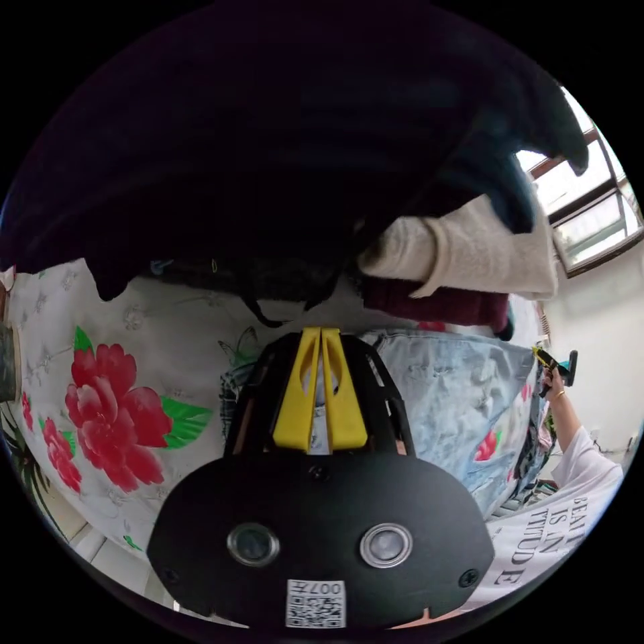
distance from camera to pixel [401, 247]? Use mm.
approximately 115 mm
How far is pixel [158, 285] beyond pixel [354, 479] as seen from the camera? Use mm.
approximately 112 mm
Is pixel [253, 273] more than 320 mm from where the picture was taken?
no
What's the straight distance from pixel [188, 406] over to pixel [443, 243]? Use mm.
approximately 261 mm
